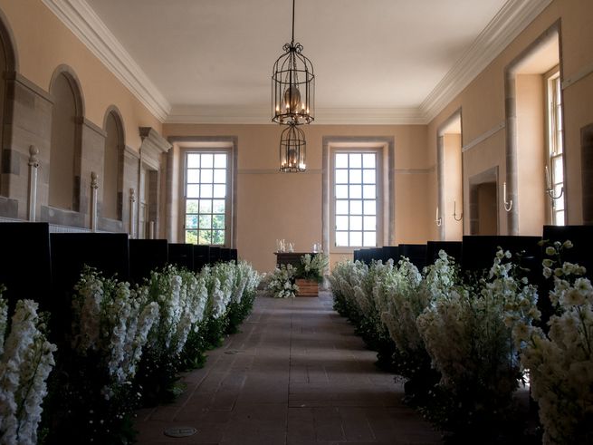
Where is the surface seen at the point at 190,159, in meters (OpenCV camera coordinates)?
(-3.08, -1.82, 15.91)

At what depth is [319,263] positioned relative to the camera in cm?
1220

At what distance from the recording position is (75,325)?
99.6 inches

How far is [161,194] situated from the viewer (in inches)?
592

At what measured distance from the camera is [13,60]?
718cm

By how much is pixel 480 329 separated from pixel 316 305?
300 inches

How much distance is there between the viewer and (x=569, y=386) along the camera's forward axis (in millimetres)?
1602

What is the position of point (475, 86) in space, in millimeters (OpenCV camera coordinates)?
(3634, -2754, 11181)

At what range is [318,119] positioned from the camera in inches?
596

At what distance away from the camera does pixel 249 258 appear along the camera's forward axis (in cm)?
1515

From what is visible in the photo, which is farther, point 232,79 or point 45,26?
point 232,79

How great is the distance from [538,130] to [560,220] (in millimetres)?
1617

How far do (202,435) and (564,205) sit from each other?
261 inches

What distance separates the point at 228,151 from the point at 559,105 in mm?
9121

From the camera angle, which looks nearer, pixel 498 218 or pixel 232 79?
pixel 498 218

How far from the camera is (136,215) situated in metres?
12.4

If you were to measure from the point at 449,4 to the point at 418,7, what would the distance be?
1.59ft

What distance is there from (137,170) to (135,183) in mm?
400

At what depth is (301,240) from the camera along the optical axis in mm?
15199

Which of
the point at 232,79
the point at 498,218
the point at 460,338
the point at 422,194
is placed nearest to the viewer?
the point at 460,338

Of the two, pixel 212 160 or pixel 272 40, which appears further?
pixel 212 160

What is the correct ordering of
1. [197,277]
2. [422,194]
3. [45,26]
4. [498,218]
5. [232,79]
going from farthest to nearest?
[422,194]
[232,79]
[498,218]
[45,26]
[197,277]

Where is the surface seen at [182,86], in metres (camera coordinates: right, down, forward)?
(-2.75, -3.27, 13.19)
